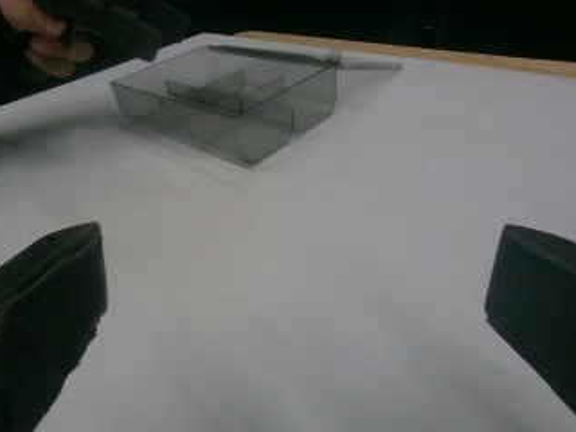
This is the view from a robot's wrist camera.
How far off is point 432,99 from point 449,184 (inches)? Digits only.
5.3
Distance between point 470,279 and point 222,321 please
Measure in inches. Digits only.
4.8
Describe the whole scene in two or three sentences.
A see-through, smoky grey container with compartments sits on a white surface, with a slender item lying behind it. At the upper left, a hand holds a dark object, and two dark gripper fingers reach in from the left and right edges. The background beyond the table is very dark.
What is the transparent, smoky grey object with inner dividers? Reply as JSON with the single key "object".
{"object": "compartmented plastic tray"}
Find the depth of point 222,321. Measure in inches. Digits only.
7.4
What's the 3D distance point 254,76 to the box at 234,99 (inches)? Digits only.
1.3
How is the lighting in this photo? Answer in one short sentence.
The lighting is dim, with soft shadows on the white surface and a nearly black background.
